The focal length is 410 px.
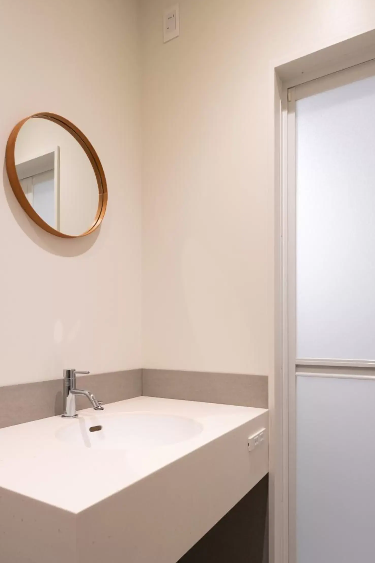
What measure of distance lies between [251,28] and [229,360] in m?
1.22

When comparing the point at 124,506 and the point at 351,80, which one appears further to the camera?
the point at 351,80

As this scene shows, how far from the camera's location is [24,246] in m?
1.25

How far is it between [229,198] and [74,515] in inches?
47.8

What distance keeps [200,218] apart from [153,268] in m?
0.29

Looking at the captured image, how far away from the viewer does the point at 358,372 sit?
1.37 metres

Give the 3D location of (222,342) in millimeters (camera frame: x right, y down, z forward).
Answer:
(131, 230, 1519)

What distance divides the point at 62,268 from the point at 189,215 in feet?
1.80

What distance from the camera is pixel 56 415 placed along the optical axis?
127cm

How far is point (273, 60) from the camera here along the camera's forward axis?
1.50 m

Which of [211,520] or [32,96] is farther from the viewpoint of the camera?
[32,96]

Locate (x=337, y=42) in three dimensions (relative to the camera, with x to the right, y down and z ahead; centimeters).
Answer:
(49, -77, 138)

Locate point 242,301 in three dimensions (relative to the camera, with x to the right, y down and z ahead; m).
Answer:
(0.20, 0.07, 1.49)

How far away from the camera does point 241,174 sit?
1.54m

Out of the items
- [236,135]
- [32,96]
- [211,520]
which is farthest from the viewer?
[236,135]

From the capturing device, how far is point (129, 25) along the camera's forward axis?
5.90 ft

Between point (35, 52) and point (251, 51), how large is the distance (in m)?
0.75

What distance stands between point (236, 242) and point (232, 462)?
2.52 feet

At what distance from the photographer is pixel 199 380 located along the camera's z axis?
154 cm

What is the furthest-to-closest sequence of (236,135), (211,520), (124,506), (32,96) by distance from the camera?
(236,135), (32,96), (211,520), (124,506)

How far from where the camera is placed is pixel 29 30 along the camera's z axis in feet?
4.36

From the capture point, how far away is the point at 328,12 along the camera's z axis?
142 centimetres
